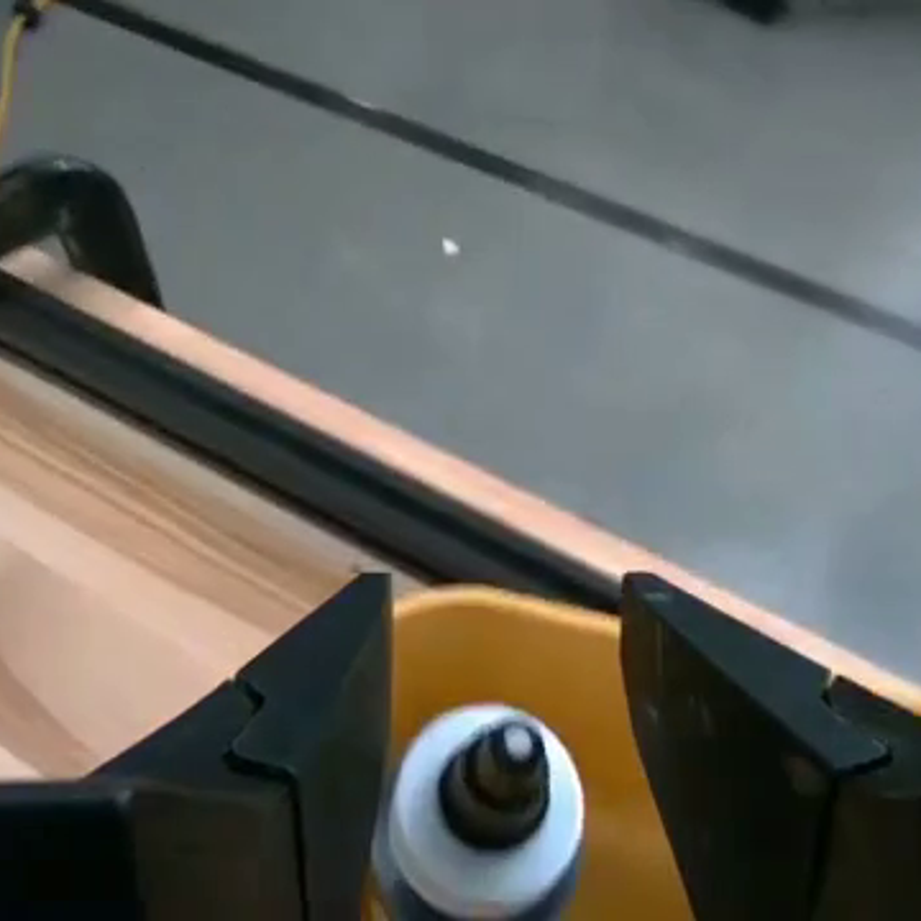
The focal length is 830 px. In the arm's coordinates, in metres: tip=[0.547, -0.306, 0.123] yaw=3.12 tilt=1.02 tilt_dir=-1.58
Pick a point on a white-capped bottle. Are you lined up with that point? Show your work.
White-capped bottle: at (482, 799)
Where the gripper would land if it went straight down: (484, 835)
Gap right in the image ≈ -0.005 m
Gap up in the image ≈ -0.023 m (as if seen from straight overhead; perspective puts the point's pixel above the landing spot)
Image right, in the arm's axes = (cos(yaw), sin(yaw)) = (cos(3.12), sin(3.12)) = (-1.000, 0.022)
Image up, in the arm's axes = (-sin(yaw), cos(yaw)) = (-0.022, -1.000)
Move = gap right · image right + gap up · image up = -0.005 · (-1.000, 0.022) + (-0.023) · (-0.022, -1.000) = (0.006, 0.023) m
New position = tip + move = (0.547, -0.306) + (0.006, 0.023) = (0.553, -0.283) m
Distance to move = √(0.006² + 0.023²) = 0.024 m
Lined up (within 0.02 m)? 0.024 ≥ 0.02, so no
